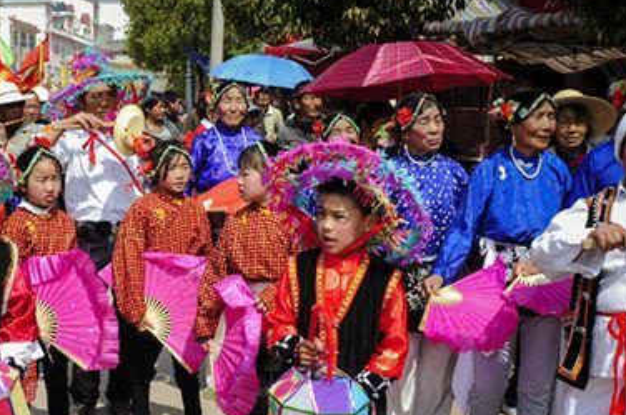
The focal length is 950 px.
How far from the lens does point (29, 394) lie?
383cm

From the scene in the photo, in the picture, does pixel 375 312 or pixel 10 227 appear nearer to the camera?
pixel 375 312

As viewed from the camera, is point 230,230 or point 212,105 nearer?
point 230,230

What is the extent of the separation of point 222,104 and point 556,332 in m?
3.15

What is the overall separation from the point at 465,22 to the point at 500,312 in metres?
9.50

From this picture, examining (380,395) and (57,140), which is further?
(57,140)

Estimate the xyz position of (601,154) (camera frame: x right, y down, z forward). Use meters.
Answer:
(1.48, -0.27, 5.32)

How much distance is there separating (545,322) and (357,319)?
154 centimetres

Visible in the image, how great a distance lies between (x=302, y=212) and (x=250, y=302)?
0.69m

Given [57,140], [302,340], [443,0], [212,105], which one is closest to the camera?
[302,340]

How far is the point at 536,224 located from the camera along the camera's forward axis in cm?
517

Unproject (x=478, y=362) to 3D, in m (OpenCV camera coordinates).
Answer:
(0.89, 0.85, 5.39)

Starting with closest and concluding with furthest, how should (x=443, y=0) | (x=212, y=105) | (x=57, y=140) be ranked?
(x=57, y=140) < (x=212, y=105) < (x=443, y=0)

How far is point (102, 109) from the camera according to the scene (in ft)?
22.0

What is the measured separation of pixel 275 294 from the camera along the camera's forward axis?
403cm

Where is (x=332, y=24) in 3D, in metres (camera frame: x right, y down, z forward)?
(0.21, -2.27, 12.20)

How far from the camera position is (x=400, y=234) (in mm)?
3859

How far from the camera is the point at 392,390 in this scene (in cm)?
579

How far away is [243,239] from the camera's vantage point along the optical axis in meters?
5.17

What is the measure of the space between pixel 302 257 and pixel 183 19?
76.5 ft

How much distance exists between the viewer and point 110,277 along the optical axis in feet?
18.7

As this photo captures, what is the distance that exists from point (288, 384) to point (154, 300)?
1827 millimetres

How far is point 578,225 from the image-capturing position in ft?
13.1
